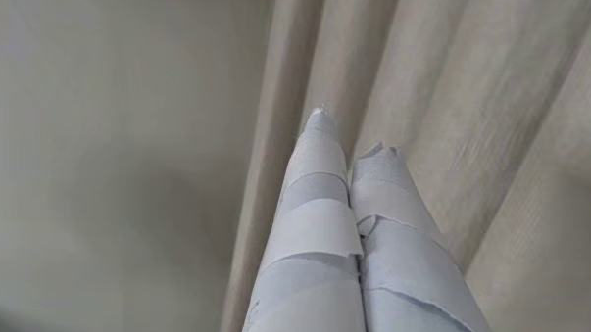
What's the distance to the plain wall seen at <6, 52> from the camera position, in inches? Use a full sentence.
Seen from the camera, the plain wall seen at <6, 52> lies at a depth of 24.6 in.
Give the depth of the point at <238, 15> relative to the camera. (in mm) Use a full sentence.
The camera is separated from the point at <238, 15> by 620 mm.
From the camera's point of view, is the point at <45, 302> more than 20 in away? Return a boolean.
true
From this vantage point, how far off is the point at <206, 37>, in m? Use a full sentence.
The range from the camera to the point at <206, 37> is 0.633 m.
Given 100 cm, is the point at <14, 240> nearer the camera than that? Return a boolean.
true
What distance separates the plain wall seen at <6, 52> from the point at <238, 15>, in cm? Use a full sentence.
Going straight from the plain wall seen at <6, 52> to the point at <238, 15> covers 22.8 cm.
